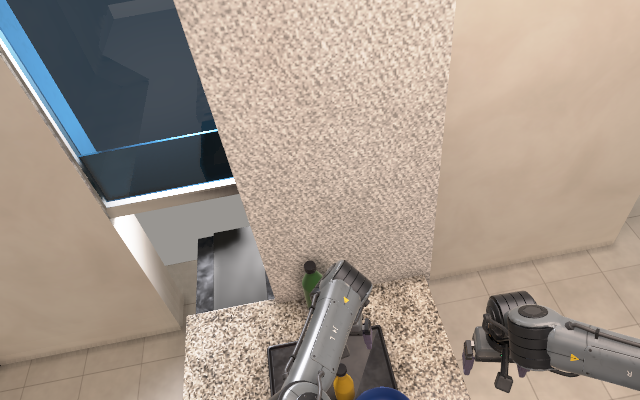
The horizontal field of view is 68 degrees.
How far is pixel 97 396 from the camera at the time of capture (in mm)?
2312

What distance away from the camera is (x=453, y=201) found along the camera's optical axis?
83.07 inches

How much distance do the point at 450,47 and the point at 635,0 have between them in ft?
3.341

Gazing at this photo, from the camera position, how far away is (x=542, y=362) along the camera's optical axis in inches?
27.14

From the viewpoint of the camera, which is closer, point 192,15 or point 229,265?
point 192,15

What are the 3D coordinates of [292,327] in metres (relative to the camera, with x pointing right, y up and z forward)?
(-0.084, -0.387, 1.446)

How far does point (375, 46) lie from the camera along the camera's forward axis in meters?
0.923

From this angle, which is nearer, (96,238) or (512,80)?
(512,80)

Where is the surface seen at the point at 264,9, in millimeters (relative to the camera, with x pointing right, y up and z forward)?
(-98, 336, 839)

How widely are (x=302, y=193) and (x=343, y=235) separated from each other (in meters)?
0.212

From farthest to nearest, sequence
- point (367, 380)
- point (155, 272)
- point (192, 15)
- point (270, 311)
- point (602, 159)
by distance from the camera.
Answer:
point (155, 272)
point (602, 159)
point (270, 311)
point (367, 380)
point (192, 15)

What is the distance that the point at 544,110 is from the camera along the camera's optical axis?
71.36 inches

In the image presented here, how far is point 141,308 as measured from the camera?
2320 millimetres

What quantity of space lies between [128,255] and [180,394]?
747 millimetres

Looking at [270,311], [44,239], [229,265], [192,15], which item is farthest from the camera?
[44,239]

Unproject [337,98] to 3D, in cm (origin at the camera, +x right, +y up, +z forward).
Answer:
(3.7, 21.2, 99.5)

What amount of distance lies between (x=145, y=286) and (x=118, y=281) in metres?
0.120

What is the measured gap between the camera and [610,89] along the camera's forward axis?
1.789 metres

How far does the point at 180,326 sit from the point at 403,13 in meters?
2.092

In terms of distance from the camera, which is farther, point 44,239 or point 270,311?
point 44,239

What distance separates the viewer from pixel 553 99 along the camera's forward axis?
1781 mm

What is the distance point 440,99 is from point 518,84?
828 mm

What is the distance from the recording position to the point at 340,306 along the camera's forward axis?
2.648ft
